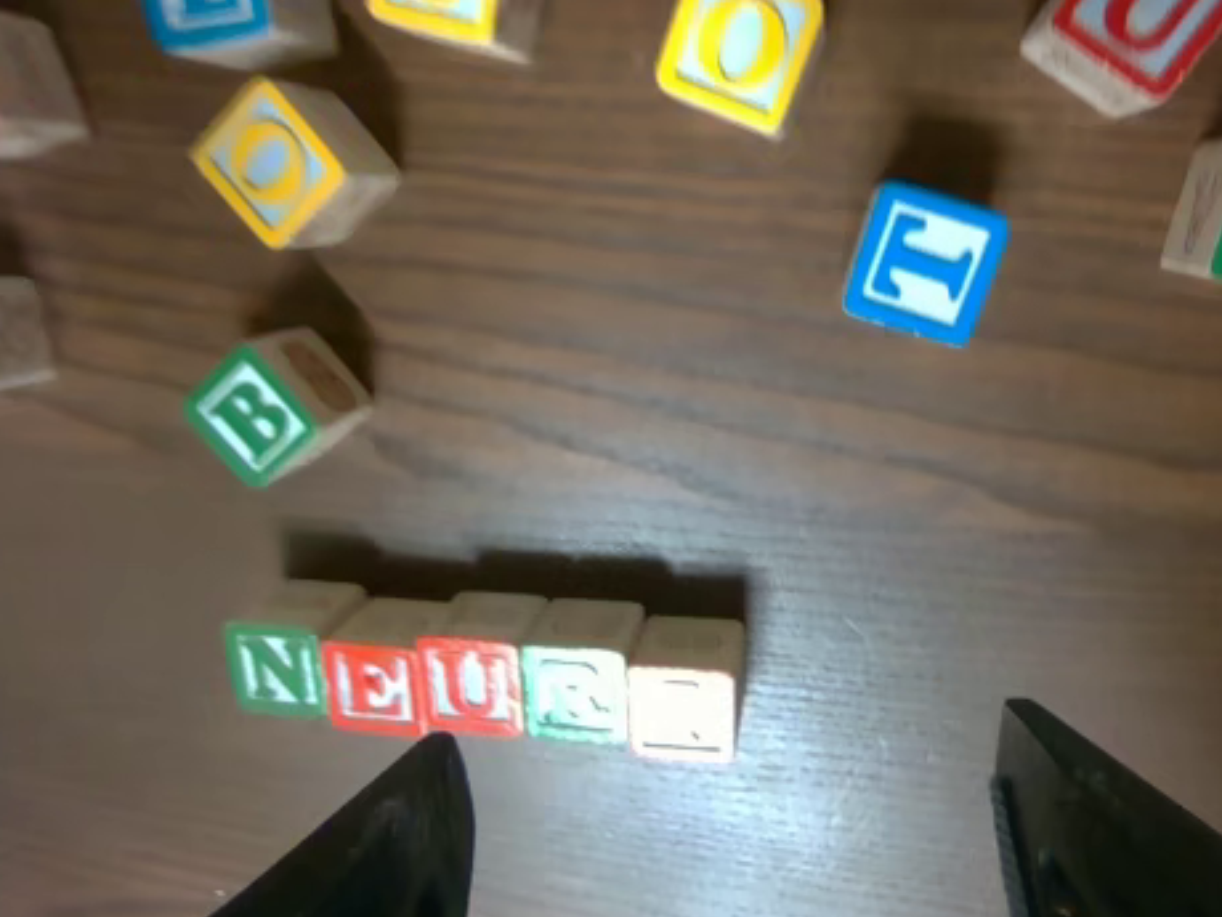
For the yellow-faced cube at (293, 160) to be kept by the crop, which half of the frame should be trimmed off, left or right?
[A] right
[B] left
[A] right

The gripper is over the yellow-faced cube at (293, 160) and must go to the blue cube at (931, 251). Which way across the image should it move, left or right?
[A] right
[B] left
[A] right

